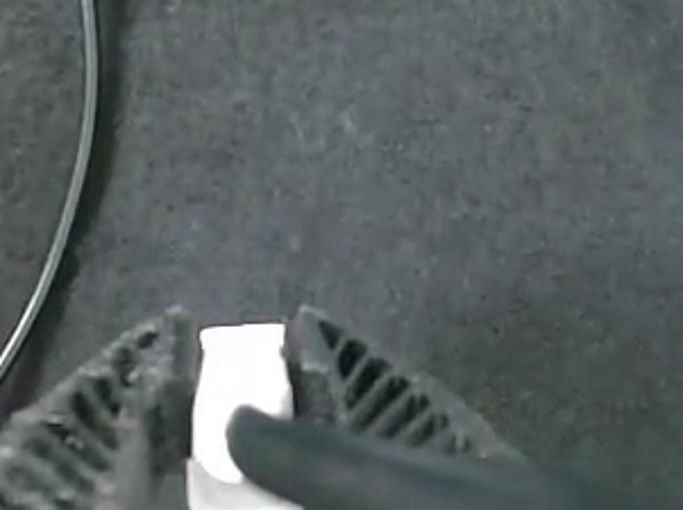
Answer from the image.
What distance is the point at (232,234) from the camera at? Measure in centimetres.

19.3 cm

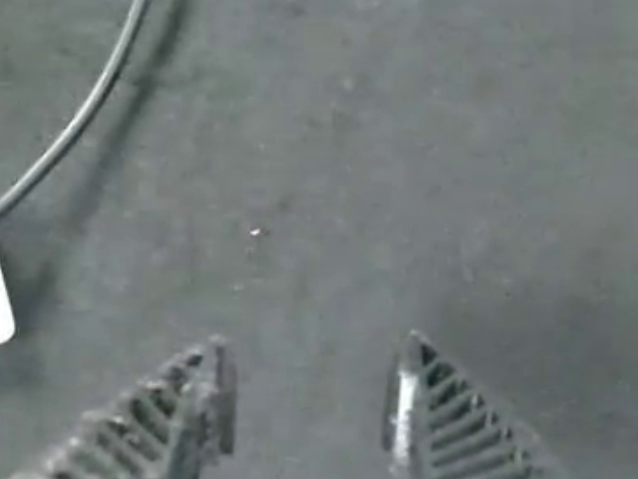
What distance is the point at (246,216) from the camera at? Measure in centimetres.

18.7 cm

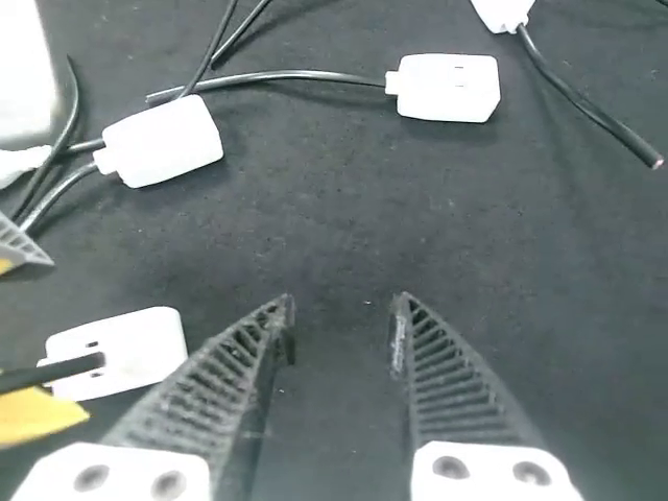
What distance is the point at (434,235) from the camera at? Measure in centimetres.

23.0 cm

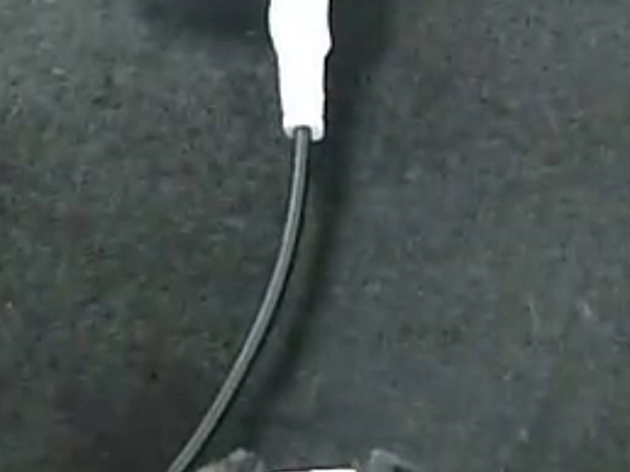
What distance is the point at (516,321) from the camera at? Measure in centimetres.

20.0 cm

